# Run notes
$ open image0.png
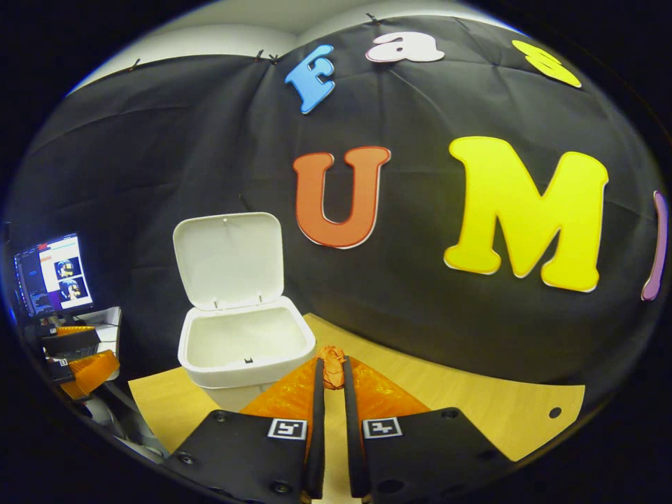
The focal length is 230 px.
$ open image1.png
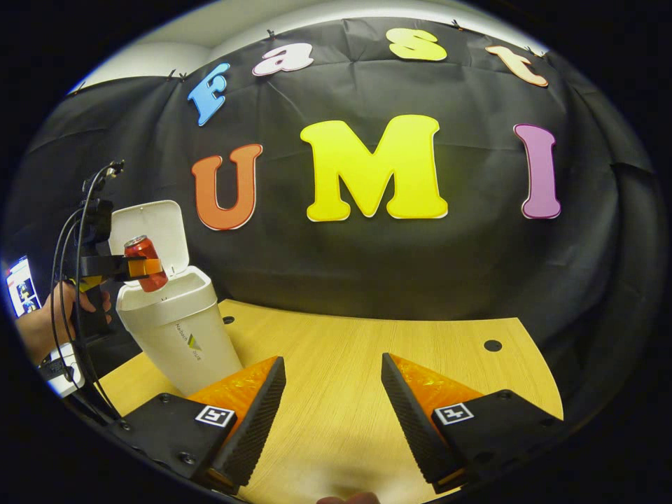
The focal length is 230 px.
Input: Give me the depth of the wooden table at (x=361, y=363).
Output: 47.0 centimeters
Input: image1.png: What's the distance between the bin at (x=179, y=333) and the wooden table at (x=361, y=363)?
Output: 40.3 centimeters
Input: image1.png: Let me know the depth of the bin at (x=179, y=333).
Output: 30.3 centimeters
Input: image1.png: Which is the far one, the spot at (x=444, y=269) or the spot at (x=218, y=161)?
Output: The spot at (x=218, y=161)
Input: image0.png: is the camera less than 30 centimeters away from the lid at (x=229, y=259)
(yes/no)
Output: No
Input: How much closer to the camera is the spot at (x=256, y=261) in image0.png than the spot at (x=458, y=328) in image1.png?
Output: 14.7 centimeters
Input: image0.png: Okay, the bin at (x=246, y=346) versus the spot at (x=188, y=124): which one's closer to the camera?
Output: The bin at (x=246, y=346)
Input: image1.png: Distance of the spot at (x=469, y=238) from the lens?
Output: 48.7 centimeters
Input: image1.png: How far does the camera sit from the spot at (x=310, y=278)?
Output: 64.7 centimeters
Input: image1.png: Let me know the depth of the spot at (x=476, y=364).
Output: 39.7 centimeters
